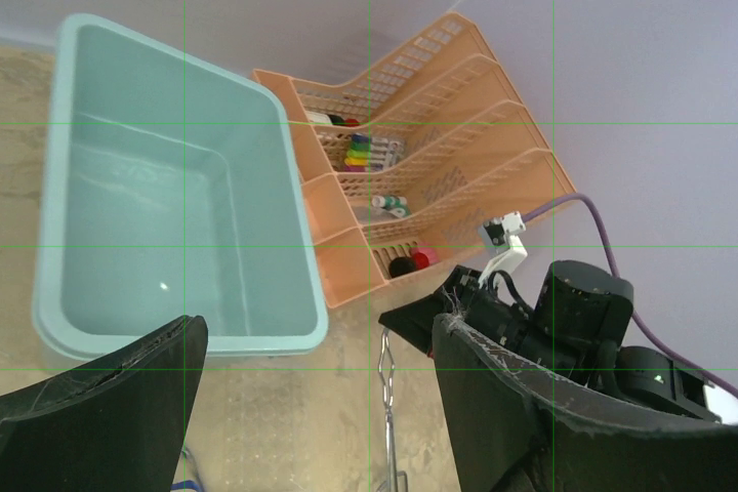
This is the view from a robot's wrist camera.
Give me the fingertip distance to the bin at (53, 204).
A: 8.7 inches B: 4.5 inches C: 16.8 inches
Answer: A
